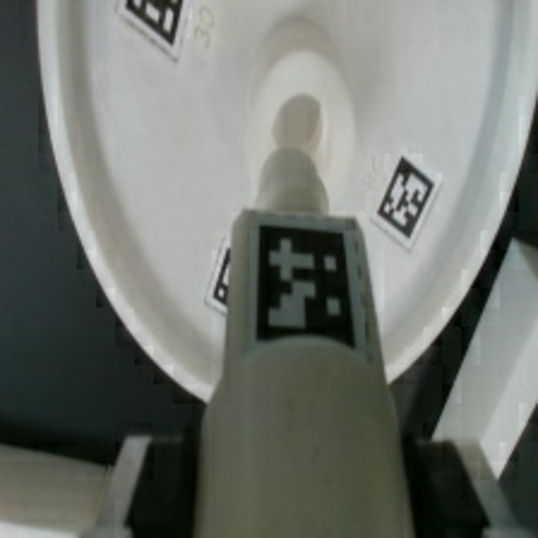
In the camera's view, should the gripper head left or right to get from the small tag at x=407, y=200 to the disc?
left
To approach the disc from the side facing the small tag at x=407, y=200, do I come in from the left or right, in the camera view?
right
